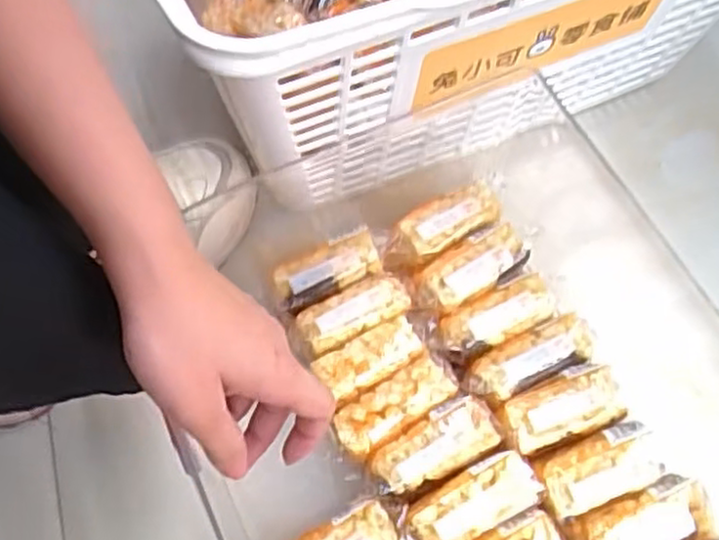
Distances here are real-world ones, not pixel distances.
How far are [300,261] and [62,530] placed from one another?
0.239 metres

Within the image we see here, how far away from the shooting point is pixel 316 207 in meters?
0.538

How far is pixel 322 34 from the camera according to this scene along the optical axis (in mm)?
344

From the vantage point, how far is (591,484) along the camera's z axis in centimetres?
43.3

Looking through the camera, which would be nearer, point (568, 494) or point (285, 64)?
point (285, 64)

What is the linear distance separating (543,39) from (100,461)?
0.397 meters

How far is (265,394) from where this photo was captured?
32.1 cm

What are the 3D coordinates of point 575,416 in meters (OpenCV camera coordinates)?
(0.130, 0.088, 0.443)

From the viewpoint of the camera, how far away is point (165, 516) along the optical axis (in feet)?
1.551

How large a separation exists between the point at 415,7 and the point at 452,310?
0.664 feet

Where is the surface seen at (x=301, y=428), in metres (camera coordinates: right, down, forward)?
(-0.029, 0.078, 0.356)

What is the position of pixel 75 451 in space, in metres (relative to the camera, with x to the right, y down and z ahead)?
(-0.194, 0.124, 0.488)

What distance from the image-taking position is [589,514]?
0.430 m

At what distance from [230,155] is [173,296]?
0.255 metres

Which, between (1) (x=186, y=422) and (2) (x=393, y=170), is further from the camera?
(2) (x=393, y=170)

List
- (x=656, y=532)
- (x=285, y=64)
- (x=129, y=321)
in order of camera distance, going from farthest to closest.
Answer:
(x=656, y=532)
(x=285, y=64)
(x=129, y=321)

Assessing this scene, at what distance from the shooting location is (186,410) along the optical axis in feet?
0.989

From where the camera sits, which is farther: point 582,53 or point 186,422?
point 582,53

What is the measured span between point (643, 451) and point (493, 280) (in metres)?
0.137

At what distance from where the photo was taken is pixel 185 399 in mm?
300

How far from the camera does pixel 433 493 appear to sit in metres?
0.428

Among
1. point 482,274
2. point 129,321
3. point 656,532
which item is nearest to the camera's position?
point 129,321

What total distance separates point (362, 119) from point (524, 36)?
10.7cm
